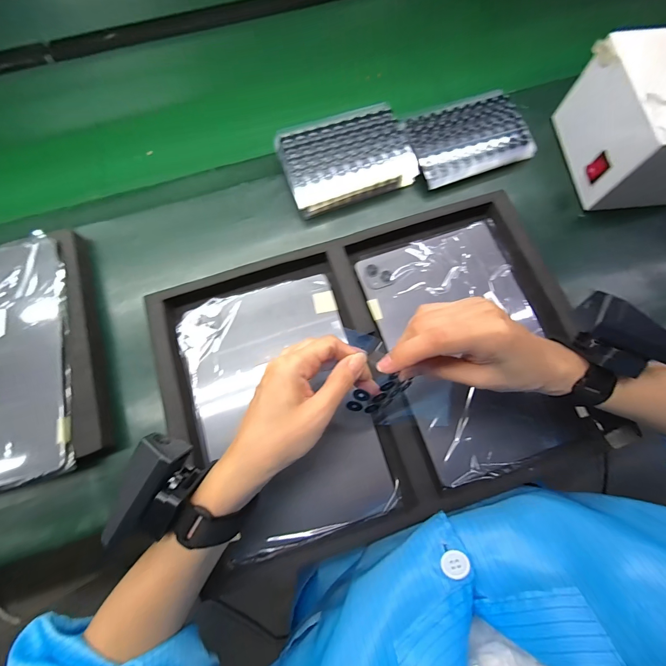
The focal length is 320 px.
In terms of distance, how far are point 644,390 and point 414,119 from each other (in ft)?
1.268

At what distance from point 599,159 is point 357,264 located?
313 millimetres

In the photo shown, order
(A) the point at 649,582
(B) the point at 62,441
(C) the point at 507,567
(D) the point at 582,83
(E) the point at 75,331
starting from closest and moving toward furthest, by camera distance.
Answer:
(A) the point at 649,582
(C) the point at 507,567
(B) the point at 62,441
(E) the point at 75,331
(D) the point at 582,83

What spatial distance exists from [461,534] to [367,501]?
0.311 ft

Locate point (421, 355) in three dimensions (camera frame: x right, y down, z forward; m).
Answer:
(0.057, 0.014, 0.209)

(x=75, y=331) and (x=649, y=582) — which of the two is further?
(x=75, y=331)

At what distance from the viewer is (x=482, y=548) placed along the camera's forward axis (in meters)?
0.236

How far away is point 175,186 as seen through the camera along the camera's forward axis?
0.436 m

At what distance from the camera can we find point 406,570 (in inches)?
9.08

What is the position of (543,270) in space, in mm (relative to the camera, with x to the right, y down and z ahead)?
(229, -68, 354)

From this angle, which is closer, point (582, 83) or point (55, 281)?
point (55, 281)

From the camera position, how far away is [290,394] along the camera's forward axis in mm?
226

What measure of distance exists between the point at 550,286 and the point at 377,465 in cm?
26.5

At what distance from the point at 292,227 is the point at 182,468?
30.2 cm

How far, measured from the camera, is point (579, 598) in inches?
6.54

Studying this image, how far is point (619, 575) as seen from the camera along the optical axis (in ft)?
0.608

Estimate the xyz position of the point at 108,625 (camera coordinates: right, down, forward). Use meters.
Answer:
(-0.150, 0.196, 0.217)

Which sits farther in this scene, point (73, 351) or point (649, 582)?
point (73, 351)

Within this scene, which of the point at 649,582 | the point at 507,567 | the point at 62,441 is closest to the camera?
the point at 649,582

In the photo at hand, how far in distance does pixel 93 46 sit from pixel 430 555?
84.6cm

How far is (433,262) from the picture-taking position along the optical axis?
37.5 centimetres

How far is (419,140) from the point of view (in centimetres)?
41.5

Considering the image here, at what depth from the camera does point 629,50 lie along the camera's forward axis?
343 mm
